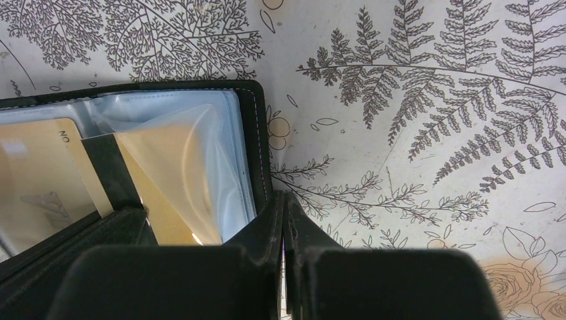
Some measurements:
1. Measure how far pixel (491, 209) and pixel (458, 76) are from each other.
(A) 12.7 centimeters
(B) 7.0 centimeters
(B) 7.0 centimeters
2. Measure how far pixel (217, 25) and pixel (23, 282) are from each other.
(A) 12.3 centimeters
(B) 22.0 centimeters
(A) 12.3 centimeters
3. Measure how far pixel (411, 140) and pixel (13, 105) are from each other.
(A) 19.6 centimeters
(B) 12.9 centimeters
(A) 19.6 centimeters
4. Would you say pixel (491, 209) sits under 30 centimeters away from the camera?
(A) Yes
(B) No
(A) Yes
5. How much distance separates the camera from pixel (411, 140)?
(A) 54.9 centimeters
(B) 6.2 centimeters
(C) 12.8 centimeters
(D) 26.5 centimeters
(C) 12.8 centimeters
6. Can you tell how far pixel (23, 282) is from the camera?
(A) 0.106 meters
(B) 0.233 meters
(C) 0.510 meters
(A) 0.106 meters
